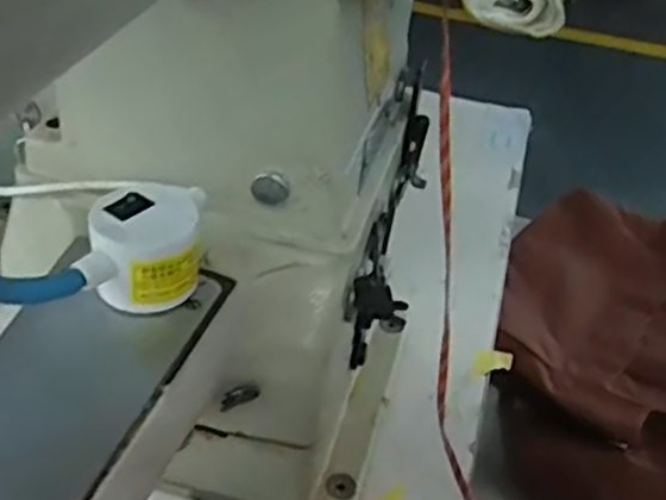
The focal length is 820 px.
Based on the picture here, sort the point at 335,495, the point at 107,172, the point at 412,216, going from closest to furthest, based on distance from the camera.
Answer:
1. the point at 107,172
2. the point at 335,495
3. the point at 412,216

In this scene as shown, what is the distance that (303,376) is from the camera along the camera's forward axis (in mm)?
350

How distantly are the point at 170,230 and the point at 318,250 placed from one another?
0.07 metres

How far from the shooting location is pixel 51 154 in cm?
34.0

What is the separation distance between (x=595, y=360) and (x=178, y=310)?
0.49 m

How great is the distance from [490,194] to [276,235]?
1.161ft

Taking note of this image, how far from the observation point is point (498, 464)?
698mm

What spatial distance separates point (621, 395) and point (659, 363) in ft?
0.21

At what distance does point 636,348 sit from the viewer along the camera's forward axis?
0.70 m

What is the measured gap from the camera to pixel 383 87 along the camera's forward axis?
1.185 ft

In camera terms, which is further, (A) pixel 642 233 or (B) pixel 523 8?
(A) pixel 642 233

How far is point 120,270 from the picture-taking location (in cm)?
28.0

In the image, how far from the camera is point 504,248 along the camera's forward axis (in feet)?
1.96

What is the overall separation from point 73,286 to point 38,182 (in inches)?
3.65

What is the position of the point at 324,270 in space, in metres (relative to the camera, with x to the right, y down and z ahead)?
(-0.004, 0.008, 0.333)

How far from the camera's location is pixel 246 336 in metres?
0.34

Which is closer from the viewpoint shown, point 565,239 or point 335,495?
point 335,495

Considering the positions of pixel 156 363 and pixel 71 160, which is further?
pixel 71 160

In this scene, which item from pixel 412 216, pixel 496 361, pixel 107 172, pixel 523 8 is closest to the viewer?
pixel 523 8

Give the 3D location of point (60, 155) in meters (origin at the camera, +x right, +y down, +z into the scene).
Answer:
(-0.110, -0.038, 0.337)

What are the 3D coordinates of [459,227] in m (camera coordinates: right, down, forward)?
(0.094, -0.016, 0.607)

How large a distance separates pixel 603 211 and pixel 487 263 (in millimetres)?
285

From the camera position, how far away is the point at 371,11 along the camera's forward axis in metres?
0.33
